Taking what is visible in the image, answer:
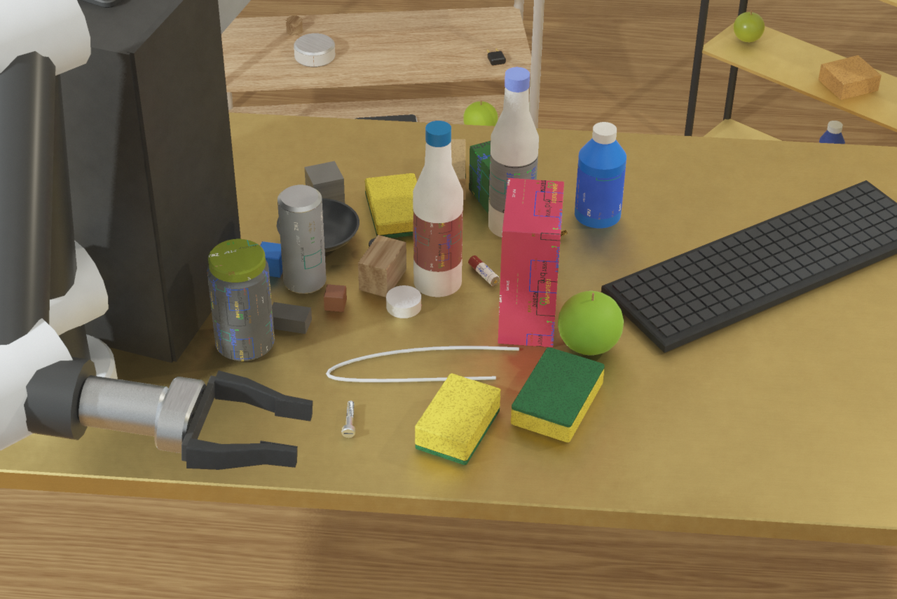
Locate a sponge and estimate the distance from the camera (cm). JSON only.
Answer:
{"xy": [392, 204], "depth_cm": 209.6}

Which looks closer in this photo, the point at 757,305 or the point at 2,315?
the point at 2,315

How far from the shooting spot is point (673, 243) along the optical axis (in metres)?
2.080

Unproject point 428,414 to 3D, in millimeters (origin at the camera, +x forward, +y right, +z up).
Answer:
(1787, -22, -128)

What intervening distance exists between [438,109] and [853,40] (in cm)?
105.7

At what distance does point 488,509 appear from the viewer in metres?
1.744

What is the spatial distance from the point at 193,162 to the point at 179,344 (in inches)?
8.75

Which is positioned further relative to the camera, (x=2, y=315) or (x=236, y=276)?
(x=236, y=276)

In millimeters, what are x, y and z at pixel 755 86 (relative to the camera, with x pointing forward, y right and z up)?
(3753, 714, 494)

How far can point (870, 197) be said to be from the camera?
2.132 m

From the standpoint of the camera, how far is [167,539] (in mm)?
2690

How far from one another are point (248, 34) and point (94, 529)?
1.218 meters

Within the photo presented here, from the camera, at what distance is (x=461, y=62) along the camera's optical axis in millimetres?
3375

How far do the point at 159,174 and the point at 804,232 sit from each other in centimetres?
83.6

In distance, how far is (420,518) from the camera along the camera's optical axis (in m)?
2.730

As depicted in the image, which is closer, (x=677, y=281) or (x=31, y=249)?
(x=31, y=249)

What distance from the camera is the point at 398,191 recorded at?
2117mm

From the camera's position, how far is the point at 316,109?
143.54 inches
